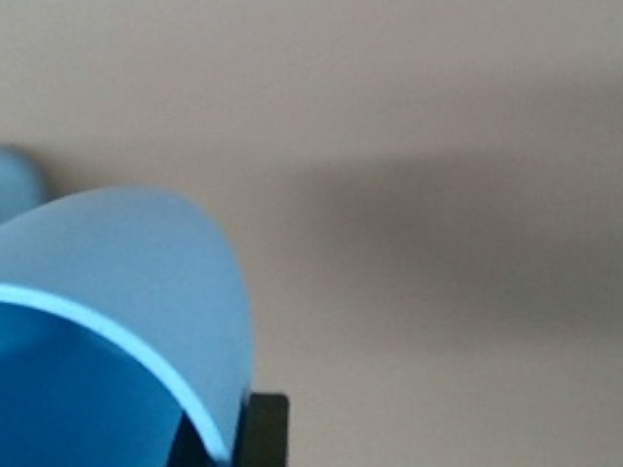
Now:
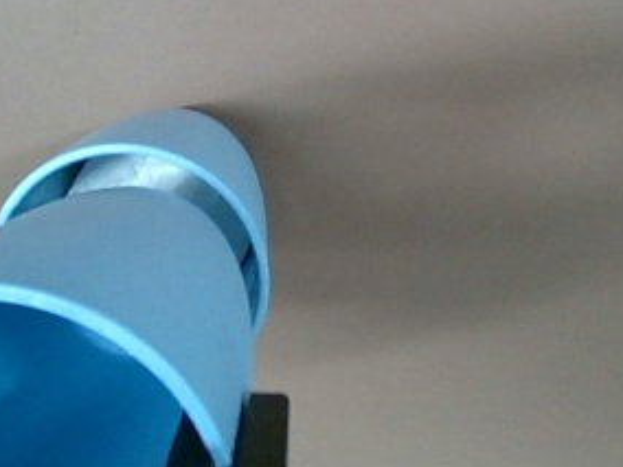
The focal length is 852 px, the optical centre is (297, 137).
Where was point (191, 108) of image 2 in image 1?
[10, 142]
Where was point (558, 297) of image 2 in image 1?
[299, 347]
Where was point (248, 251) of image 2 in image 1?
out of view
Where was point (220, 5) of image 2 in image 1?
[37, 62]
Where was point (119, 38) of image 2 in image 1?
out of view
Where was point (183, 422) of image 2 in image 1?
on the gripper
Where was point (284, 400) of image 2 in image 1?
on the gripper
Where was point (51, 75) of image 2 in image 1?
out of view
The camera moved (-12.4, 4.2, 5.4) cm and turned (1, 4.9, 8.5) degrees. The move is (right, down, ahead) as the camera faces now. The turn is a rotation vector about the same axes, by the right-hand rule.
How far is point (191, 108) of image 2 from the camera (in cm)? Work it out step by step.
Match in image 1: (10, 142)
Lens distortion: small
With the camera's turn undone = (10, 142) rotated by (-1, -4.9, -8.5) degrees = (-69, 207)
Parallax in x = -69 - 191 = -260 px
Pixels from centre = -69 - 297 = -366 px
Depth = (focal length · move right - pixels from centre · move ahead) / parallax = (852 · (-12.4) - (-366) · 5.4) / (-260) = (-10564.8 - (-1976.4)) / (-260) = -8588.4 / (-260) = 33.0 cm
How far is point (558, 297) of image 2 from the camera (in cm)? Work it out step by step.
Match in image 1: (299, 347)
Lens distortion: small
With the camera's turn undone = (299, 347) rotated by (-1, -4.9, -8.5) degrees = (258, 366)
Parallax in x = 258 - 558 = -300 px
Pixels from centre = 258 - 297 = -39 px
Depth = (focal length · move right - pixels from centre · move ahead) / parallax = (852 · (-12.4) - (-39) · 5.4) / (-300) = (-10564.8 - (-210.6)) / (-300) = -10354.2 / (-300) = 34.5 cm
